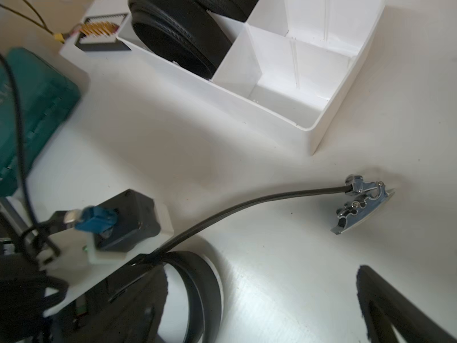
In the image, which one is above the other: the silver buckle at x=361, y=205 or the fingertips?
In the image, the silver buckle at x=361, y=205 is above the fingertips.
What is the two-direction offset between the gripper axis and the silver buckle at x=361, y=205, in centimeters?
The gripper should go 11.4 centimeters to the right and 4.0 centimeters down.
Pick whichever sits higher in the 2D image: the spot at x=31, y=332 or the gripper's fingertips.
The gripper's fingertips are higher in the 2D image.
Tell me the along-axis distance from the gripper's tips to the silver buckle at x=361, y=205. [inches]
The silver buckle at x=361, y=205: 4.5 inches.
